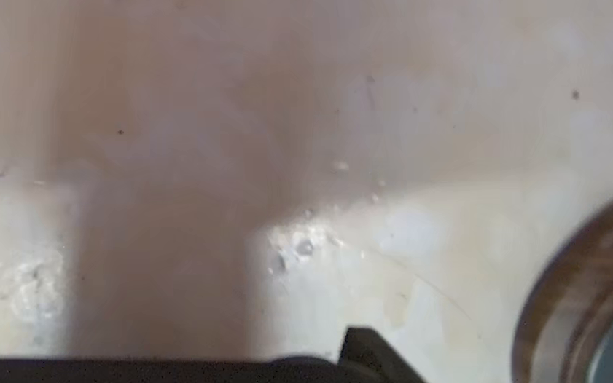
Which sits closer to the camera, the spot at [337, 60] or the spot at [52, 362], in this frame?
the spot at [52, 362]
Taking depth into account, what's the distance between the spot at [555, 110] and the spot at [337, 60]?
2.1 inches
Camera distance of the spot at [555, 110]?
5.3 inches
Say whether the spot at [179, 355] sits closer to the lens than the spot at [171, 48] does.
no
